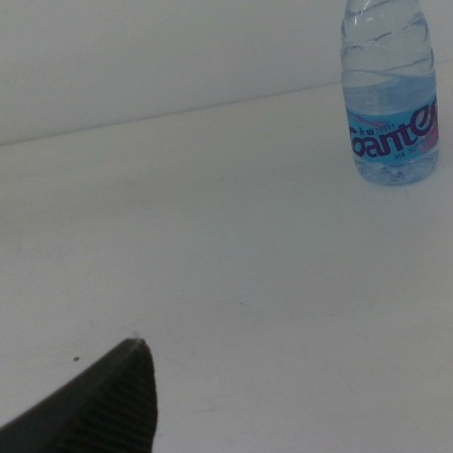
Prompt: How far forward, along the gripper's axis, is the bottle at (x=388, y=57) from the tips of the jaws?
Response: The bottle at (x=388, y=57) is 288 mm ahead.

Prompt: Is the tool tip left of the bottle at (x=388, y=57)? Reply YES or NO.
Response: YES

